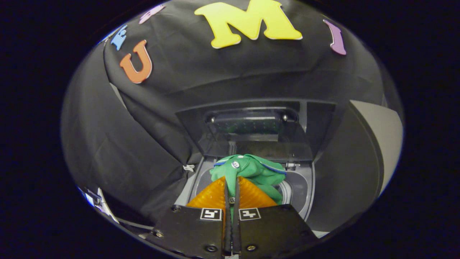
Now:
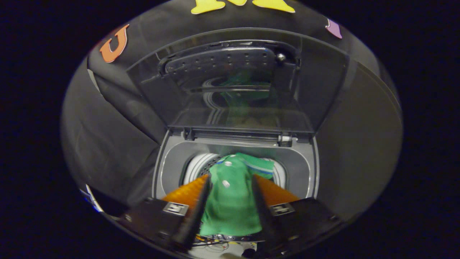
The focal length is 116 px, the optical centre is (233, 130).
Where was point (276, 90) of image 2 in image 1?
[282, 135]
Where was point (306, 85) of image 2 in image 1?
[304, 128]
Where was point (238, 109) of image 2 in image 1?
[257, 144]
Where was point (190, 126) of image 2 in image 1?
[221, 154]
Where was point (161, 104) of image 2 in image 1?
[199, 137]
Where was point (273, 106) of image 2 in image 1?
[281, 142]
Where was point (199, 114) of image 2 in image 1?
[230, 146]
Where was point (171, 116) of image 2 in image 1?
[206, 146]
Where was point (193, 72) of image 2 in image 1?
[227, 121]
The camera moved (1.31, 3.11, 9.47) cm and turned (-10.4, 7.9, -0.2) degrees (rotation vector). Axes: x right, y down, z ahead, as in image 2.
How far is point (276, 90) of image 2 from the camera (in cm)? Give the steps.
Match in image 1: (282, 135)
Lens distortion: too large to triangulate
Depth by eye ≈ 15.3 cm
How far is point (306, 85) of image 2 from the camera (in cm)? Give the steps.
Match in image 1: (304, 128)
Lens distortion: too large to triangulate
Depth by eye ≈ 13.1 cm
